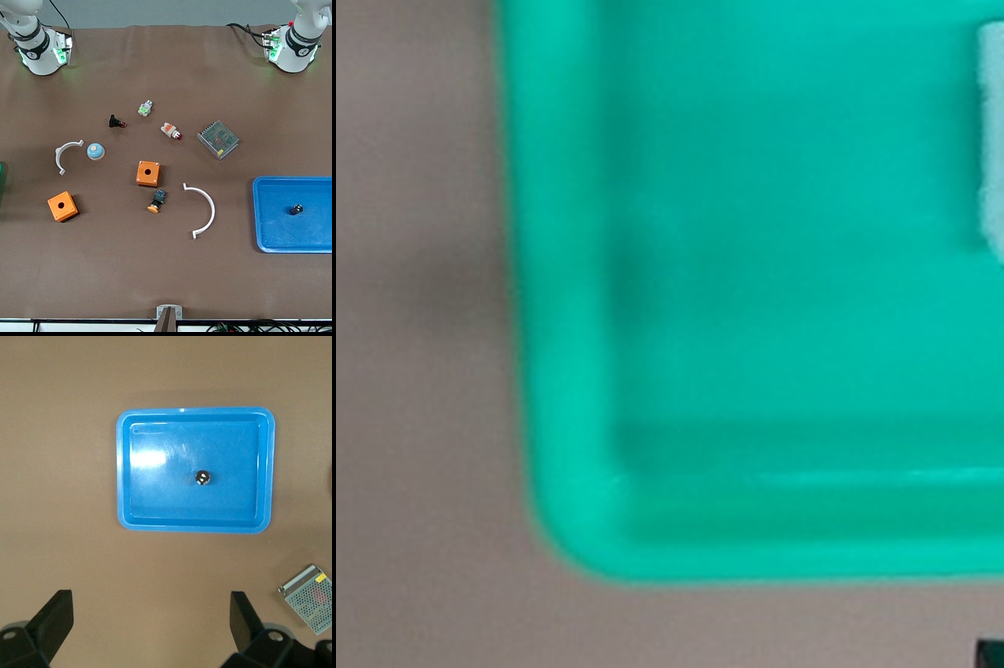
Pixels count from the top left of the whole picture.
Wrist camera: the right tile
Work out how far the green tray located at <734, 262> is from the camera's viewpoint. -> 41.9 centimeters
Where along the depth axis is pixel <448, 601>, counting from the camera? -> 47.2 centimeters
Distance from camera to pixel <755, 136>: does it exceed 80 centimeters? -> no
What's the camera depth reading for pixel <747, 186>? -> 40.9 centimeters
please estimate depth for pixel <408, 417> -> 44.3 centimeters
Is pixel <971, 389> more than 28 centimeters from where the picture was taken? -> yes
